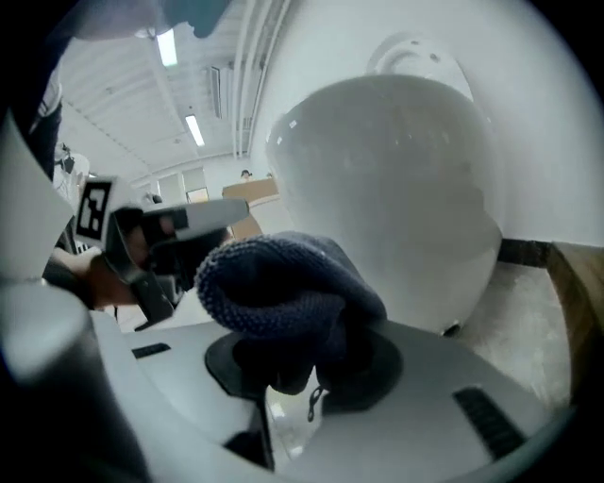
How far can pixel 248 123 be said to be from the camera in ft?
8.33

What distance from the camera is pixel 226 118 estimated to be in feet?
7.18

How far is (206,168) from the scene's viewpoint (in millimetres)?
3573

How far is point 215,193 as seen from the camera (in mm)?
3742

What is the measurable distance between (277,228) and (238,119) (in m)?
3.02

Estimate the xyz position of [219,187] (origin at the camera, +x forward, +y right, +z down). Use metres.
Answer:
(3.751, -2.553, -1.518)

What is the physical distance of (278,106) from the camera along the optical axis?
4.791 feet

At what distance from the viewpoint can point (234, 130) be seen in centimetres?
257.1

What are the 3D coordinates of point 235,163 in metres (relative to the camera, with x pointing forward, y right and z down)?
(3.816, -2.127, -2.272)

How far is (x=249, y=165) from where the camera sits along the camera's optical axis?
154.74 inches

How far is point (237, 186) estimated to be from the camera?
3.473 ft

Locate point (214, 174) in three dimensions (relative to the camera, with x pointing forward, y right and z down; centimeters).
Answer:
(367.9, -272.4, -190.5)

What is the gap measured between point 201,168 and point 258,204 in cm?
452.9

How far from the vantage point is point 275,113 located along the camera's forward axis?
1.64 meters
